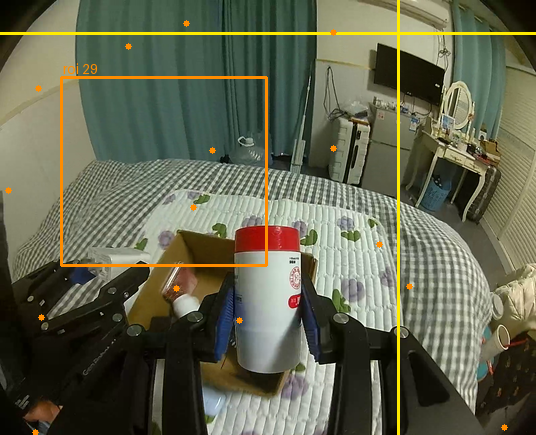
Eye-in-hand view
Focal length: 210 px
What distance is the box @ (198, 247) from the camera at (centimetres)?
32.9 cm
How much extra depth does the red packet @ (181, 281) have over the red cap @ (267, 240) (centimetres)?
22.0 cm
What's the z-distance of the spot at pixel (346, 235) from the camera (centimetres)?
41.4 cm
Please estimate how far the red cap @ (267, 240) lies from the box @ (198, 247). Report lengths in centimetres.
26.3 cm
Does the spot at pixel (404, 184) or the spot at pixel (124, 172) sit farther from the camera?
the spot at pixel (404, 184)
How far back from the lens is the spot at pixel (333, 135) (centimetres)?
165.3 cm
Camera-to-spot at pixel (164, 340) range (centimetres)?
6.3 cm
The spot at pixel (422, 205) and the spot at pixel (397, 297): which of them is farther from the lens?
the spot at pixel (422, 205)
